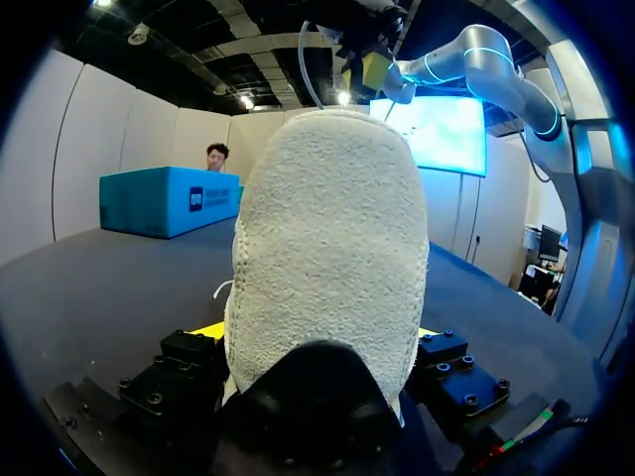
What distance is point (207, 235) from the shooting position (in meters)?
0.396

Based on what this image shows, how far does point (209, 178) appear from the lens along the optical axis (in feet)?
1.537

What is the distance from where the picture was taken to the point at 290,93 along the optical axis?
389.0cm

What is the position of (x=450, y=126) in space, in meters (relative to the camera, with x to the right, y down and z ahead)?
(1.047, -0.901, 1.187)

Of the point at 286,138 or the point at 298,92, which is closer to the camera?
the point at 286,138

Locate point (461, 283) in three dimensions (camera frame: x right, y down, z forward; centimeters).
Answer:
(23.7, 6.5, 27.6)

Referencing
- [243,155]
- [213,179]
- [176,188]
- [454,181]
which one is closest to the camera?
[176,188]

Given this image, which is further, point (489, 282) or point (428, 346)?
point (489, 282)

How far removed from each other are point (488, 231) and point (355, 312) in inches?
102.05

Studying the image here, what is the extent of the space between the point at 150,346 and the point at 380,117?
6.685ft

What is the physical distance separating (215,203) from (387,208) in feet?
1.832

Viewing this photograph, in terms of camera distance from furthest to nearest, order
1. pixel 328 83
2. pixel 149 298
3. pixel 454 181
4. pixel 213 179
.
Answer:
pixel 328 83, pixel 454 181, pixel 213 179, pixel 149 298

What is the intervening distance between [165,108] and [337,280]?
2786 millimetres

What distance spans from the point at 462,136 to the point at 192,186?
5.614ft

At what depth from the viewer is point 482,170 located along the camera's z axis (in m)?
1.086

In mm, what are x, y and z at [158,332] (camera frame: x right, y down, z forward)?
(-118, 67, 113)

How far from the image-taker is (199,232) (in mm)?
411

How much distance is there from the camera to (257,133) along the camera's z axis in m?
2.391

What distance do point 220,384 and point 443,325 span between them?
193mm

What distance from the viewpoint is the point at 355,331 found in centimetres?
5.3

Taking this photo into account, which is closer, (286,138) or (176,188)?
(286,138)

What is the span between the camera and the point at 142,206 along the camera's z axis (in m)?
0.321

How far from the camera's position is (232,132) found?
8.040ft
